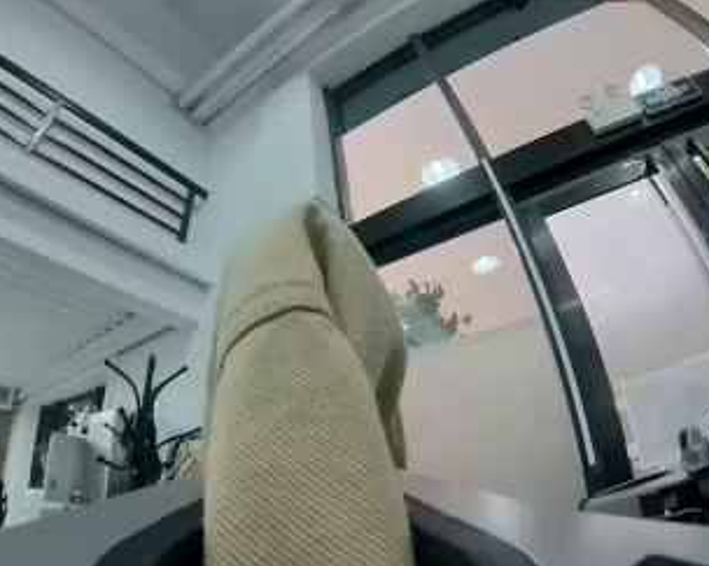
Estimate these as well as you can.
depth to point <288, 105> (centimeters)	280
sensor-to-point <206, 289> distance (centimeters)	237
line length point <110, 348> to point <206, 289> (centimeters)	133
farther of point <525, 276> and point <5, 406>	point <5, 406>
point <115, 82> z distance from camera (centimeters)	251
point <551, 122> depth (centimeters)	176
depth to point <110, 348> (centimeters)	271
